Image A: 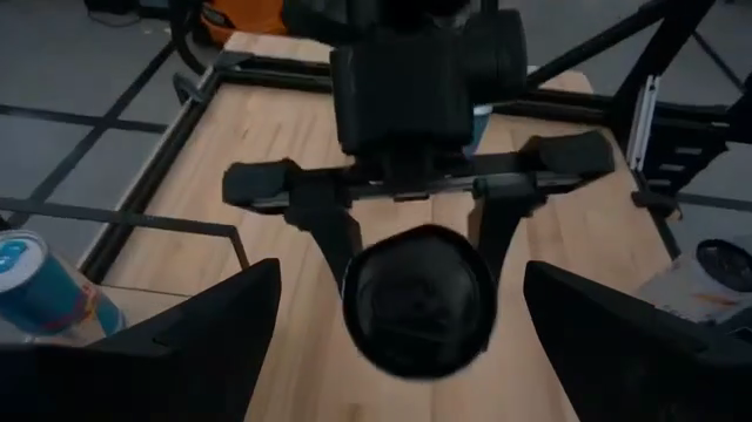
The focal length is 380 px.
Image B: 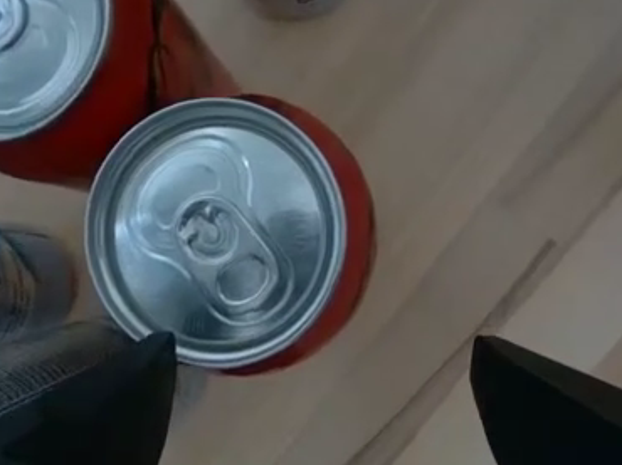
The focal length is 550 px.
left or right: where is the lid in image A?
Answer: left
